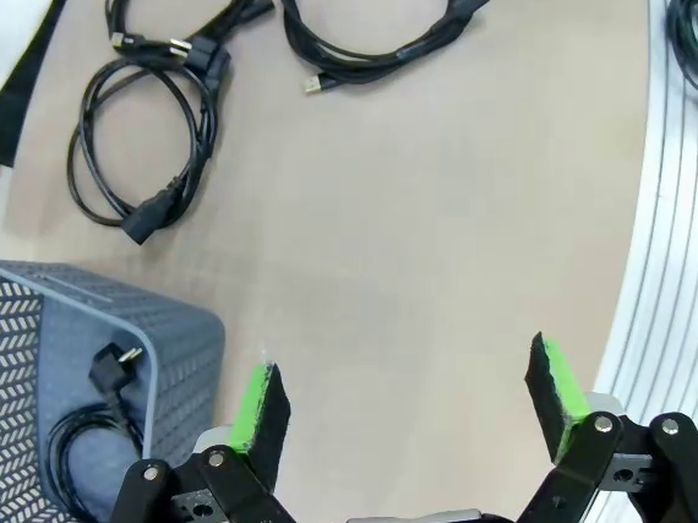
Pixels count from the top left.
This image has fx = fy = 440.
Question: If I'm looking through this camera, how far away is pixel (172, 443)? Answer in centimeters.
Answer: Seen from the camera, pixel (172, 443) lies at a depth of 26.4 centimetres.

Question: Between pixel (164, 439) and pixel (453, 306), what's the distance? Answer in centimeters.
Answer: distance from pixel (164, 439) to pixel (453, 306) is roughly 22.5 centimetres

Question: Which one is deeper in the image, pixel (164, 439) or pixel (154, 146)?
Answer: Measured from the camera, the farther of pixel (154, 146) and pixel (164, 439) is pixel (154, 146).

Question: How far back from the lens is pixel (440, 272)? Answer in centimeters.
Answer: The picture puts pixel (440, 272) at a depth of 33.1 centimetres.

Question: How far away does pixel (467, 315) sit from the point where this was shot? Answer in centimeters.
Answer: The estimated depth of pixel (467, 315) from the camera is 32.9 centimetres.

